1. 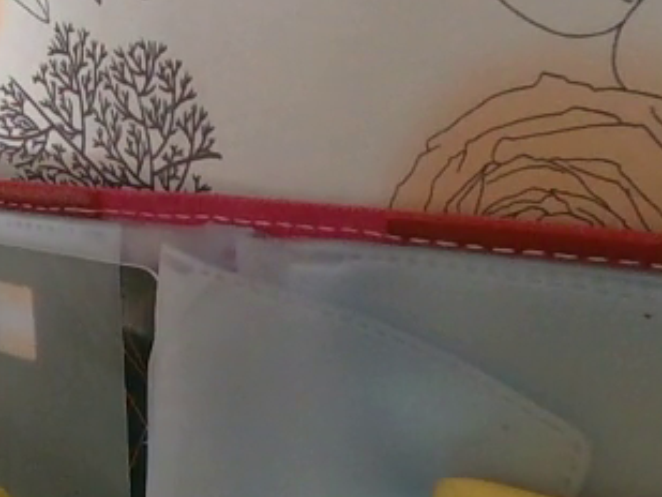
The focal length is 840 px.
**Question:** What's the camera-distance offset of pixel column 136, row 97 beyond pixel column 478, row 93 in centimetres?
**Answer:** 2.2

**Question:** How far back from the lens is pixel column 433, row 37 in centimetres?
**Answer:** 9.1

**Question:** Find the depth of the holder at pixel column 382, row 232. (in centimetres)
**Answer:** 9.7

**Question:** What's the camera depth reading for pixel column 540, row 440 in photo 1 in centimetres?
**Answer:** 9.1

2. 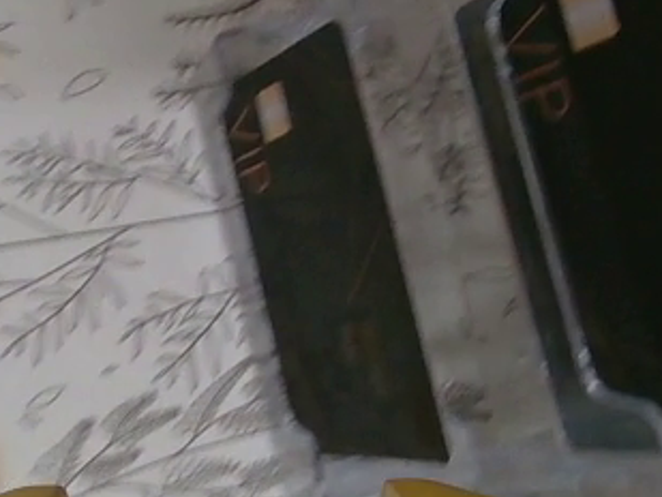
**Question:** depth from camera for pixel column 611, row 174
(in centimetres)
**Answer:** 14.6

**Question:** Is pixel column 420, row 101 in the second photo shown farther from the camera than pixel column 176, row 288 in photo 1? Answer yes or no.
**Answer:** Yes.

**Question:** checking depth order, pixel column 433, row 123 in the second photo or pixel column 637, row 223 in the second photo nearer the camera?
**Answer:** pixel column 637, row 223 in the second photo

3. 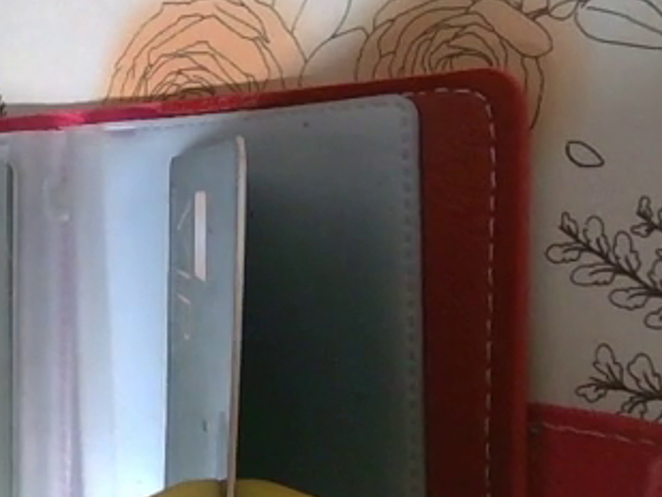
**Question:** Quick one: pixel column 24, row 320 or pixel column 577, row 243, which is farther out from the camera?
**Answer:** pixel column 24, row 320

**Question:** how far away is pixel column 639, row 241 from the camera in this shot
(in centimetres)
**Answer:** 10.2

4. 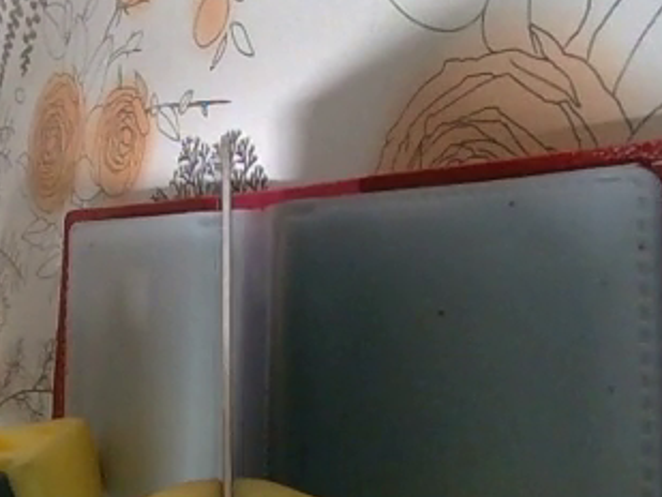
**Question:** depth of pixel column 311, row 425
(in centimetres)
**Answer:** 11.1

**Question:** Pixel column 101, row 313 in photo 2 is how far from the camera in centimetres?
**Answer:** 19.6

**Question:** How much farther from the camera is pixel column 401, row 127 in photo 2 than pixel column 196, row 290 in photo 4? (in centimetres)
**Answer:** 8.2

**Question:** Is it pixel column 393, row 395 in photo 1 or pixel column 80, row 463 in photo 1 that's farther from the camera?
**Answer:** pixel column 80, row 463 in photo 1

